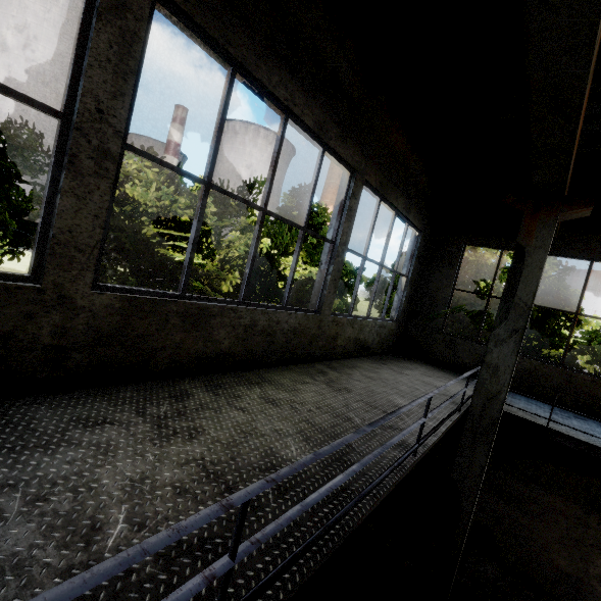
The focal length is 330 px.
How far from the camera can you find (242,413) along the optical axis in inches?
131

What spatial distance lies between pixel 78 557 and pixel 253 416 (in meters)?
1.89

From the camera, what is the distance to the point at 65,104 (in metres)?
2.53

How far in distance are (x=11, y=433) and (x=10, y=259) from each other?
1486 centimetres

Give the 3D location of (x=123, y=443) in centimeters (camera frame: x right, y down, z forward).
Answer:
(-128, 104, 242)

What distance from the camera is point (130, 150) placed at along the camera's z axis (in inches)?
116

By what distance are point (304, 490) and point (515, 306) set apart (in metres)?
4.78

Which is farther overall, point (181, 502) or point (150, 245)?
point (150, 245)

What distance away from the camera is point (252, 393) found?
393cm

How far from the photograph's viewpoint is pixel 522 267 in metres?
5.33

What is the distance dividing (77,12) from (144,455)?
78.1 m

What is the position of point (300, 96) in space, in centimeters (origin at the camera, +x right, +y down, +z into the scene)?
(0, -268, 428)

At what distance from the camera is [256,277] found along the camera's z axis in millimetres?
10228

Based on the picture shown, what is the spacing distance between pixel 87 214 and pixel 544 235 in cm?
621

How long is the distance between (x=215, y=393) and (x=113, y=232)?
28.5ft

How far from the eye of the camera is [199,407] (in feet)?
10.7

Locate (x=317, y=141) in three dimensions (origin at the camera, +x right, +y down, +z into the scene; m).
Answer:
(0.26, -2.38, 4.86)

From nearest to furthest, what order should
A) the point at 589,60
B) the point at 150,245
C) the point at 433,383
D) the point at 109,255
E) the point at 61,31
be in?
the point at 589,60, the point at 433,383, the point at 150,245, the point at 109,255, the point at 61,31

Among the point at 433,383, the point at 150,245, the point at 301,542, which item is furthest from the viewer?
the point at 150,245

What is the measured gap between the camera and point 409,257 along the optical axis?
9179 millimetres

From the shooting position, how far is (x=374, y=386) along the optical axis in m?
5.54

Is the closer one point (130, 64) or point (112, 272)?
point (130, 64)
